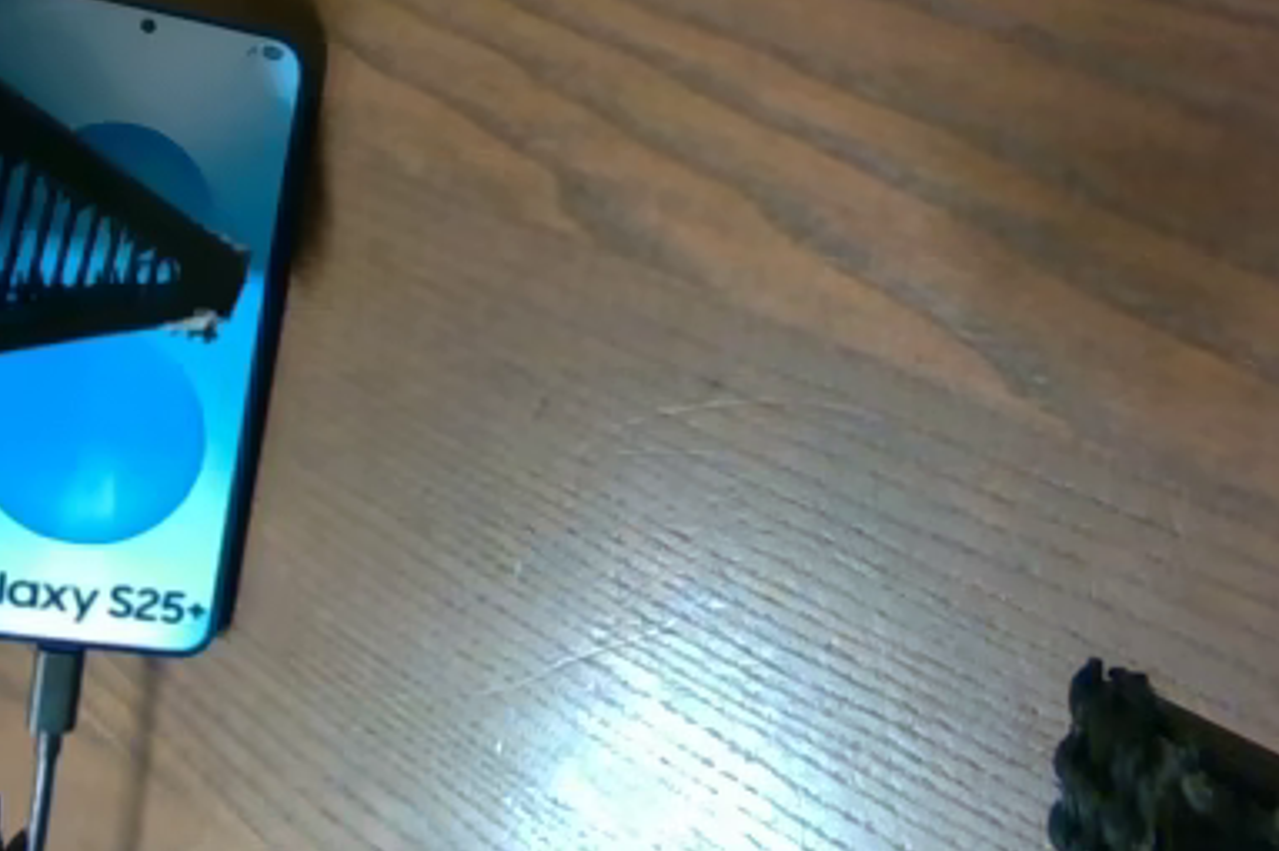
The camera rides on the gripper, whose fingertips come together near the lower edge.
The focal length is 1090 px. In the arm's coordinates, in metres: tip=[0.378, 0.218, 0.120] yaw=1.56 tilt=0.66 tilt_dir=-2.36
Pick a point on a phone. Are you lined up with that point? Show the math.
Phone: at (91, 435)
Spot straight below the gripper: (821, 621)
Gap right in the image: about -0.162 m
Gap up in the image: about 0.034 m
Image right, in the arm's axes = (cos(yaw), sin(yaw)) = (cos(1.56), sin(1.56)) = (0.011, 1.000)
Image up, in the arm's axes = (-sin(yaw), cos(yaw)) = (-1.000, 0.011)
Move = gap right * image right + gap up * image up = -0.162 * (0.011, 1.000) + 0.034 * (-1.000, 0.011) = (-0.036, -0.162) m
Goal = tip + move = (0.378, 0.218) + (-0.036, -0.162) = (0.342, 0.056) m
Length of the move = sqrt((-0.036)^2 + (-0.162)^2) = 0.166 m
Lined up (within 0.02 m)? 0.166 >= 0.02, so no
